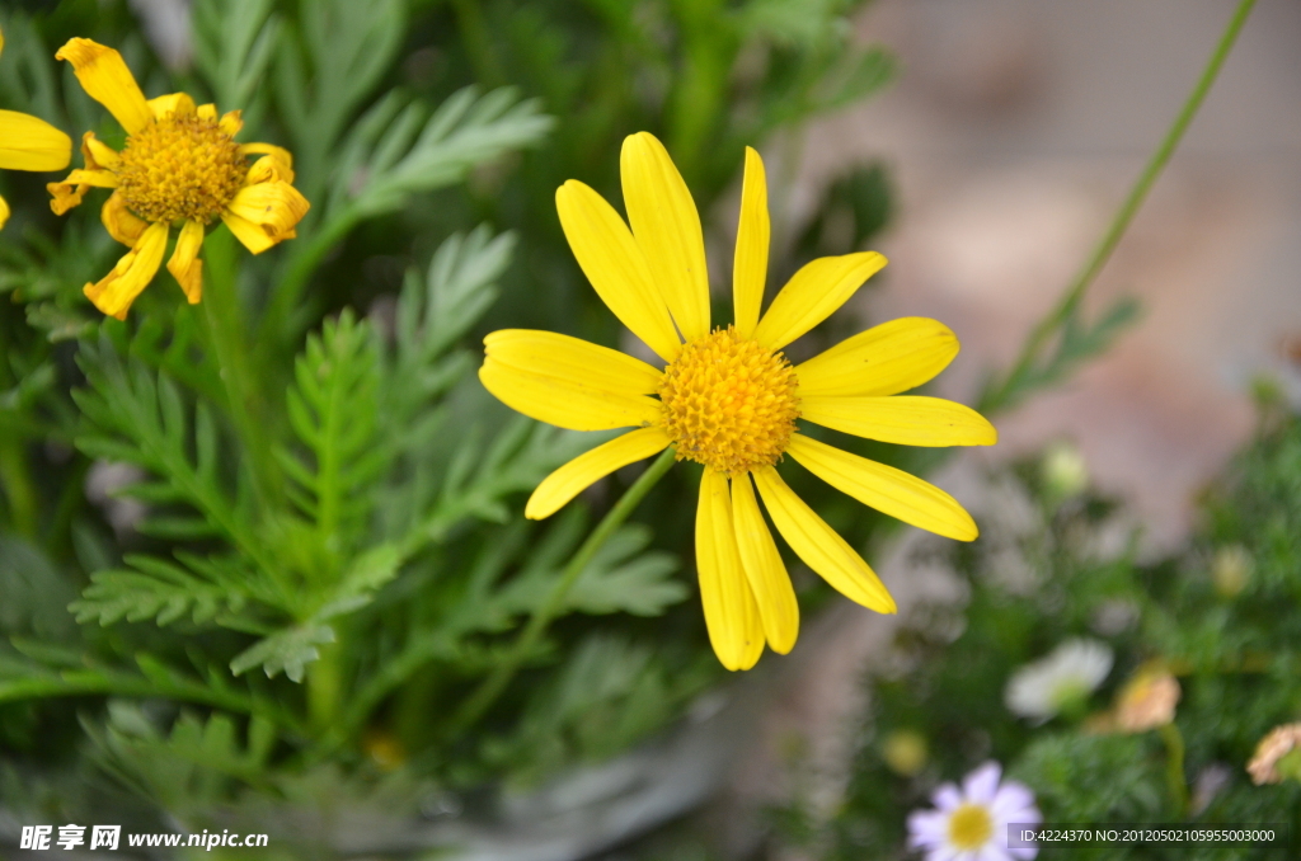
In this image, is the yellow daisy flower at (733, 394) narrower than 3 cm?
No.
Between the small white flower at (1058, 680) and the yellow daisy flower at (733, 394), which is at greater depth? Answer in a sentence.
Of the small white flower at (1058, 680) and the yellow daisy flower at (733, 394), the more remote from the camera is the small white flower.
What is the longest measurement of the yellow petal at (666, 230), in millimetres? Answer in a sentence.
The true length of the yellow petal at (666, 230), not its pixel size, is 22 mm.
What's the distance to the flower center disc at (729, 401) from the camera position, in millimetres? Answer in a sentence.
From where the picture was taken, the flower center disc at (729, 401) is about 137 mm away.
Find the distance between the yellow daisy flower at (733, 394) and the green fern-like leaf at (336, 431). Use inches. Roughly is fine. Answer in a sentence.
The distance of the yellow daisy flower at (733, 394) from the green fern-like leaf at (336, 431) is about 2 in.
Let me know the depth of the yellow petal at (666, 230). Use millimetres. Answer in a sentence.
The yellow petal at (666, 230) is at a depth of 136 mm.
